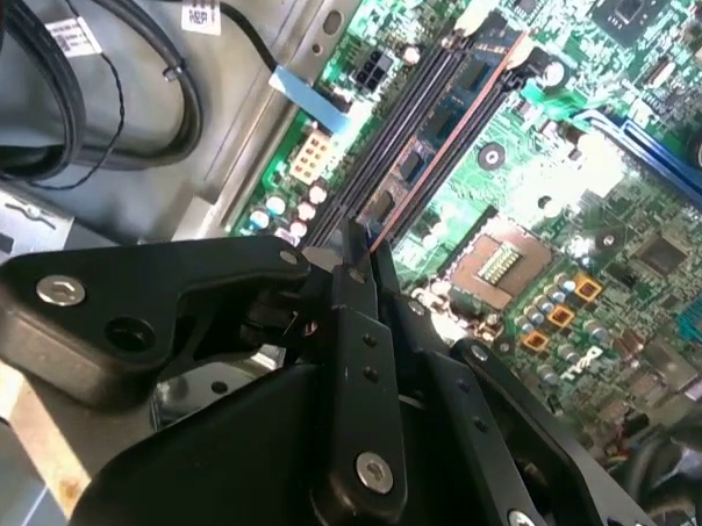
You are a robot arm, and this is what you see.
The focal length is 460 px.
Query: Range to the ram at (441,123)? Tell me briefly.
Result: 0.187 metres or so.
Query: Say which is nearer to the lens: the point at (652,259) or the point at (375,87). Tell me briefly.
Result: Closer: the point at (375,87)
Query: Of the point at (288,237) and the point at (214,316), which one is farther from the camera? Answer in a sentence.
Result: The point at (288,237) is further.
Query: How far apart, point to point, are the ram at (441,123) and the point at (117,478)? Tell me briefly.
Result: roughly 0.170 metres
